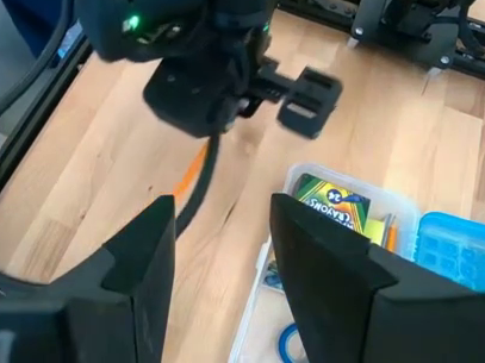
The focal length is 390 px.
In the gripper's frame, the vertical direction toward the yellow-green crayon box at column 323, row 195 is down.
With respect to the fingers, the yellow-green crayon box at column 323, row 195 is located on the right.
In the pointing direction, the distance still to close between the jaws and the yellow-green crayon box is 246 millimetres.
